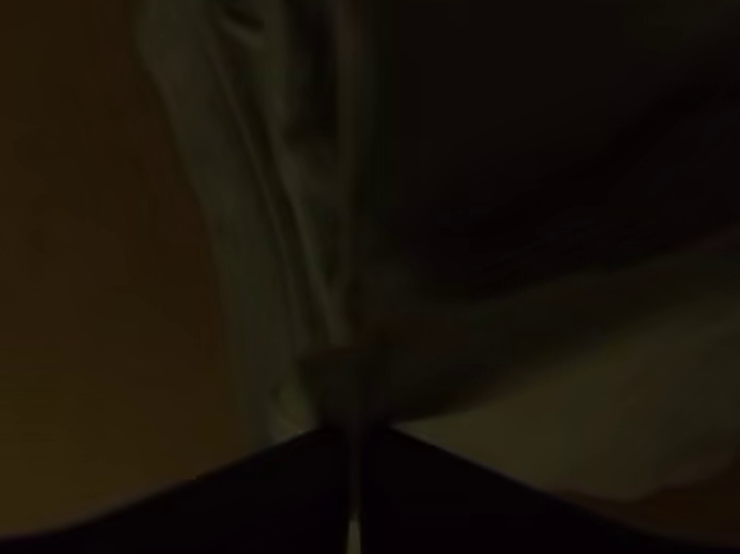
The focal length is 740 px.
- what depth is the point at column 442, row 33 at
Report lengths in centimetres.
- 18.8 centimetres
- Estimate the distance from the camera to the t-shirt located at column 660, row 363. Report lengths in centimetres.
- 21.0 centimetres
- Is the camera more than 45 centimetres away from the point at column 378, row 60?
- No
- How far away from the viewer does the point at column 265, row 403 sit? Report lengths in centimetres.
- 23.0 centimetres
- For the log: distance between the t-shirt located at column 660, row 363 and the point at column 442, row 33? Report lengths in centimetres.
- 11.6 centimetres
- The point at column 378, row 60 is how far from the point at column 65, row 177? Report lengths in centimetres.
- 10.4 centimetres
